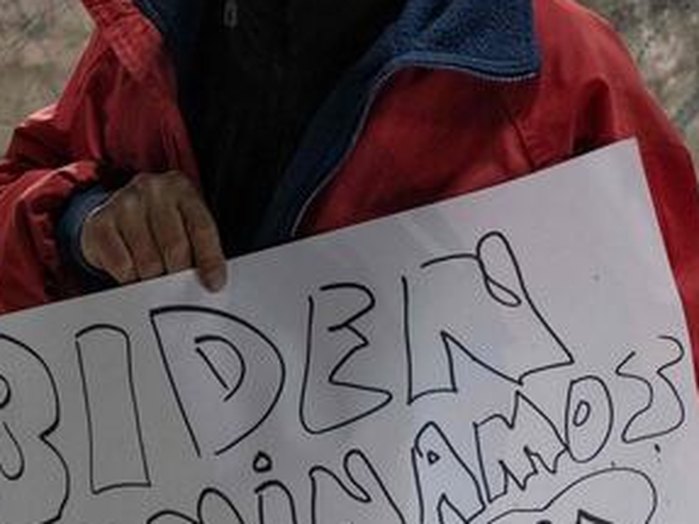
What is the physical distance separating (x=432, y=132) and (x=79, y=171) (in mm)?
461

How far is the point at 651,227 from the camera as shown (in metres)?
1.76

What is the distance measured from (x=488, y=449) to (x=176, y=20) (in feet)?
2.02

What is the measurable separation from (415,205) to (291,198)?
0.14 m

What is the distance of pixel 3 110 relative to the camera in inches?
253

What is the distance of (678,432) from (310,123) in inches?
22.1

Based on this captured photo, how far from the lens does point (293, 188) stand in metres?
1.75

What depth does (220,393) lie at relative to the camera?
1.83m

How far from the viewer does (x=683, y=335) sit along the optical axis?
5.97 ft

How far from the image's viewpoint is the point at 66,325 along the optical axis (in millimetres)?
1893

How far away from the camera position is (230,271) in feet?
5.75

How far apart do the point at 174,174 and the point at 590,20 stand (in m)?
0.51

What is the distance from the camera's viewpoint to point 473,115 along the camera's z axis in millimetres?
1725

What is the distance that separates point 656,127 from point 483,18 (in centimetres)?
27

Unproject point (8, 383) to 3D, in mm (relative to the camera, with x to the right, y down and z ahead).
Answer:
(-435, 156, 1968)

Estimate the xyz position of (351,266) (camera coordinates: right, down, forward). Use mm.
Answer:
(2, 5, 1750)

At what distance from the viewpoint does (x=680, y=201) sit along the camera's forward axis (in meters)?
1.82

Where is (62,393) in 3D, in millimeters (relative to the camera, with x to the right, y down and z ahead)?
(-359, 164, 1931)
